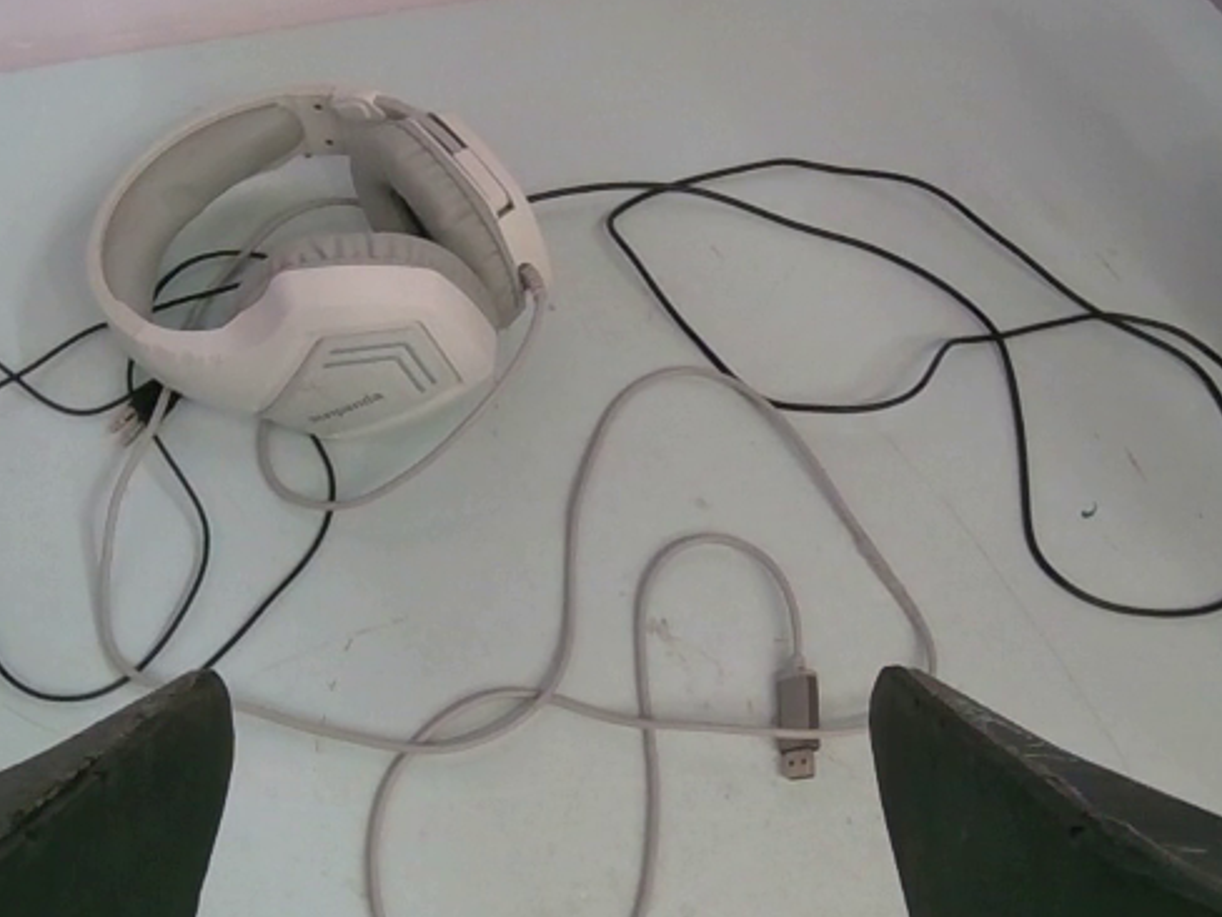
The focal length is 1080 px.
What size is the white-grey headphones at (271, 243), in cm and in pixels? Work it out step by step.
Actual size: about 20.6 cm
Endpoints: (107, 197), (519, 313)
Apparent size = sqrt((519 - 107)^2 + (313 - 197)^2) = 428 px
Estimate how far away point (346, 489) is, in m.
0.499
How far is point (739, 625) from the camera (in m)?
0.493
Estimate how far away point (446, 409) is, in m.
0.527
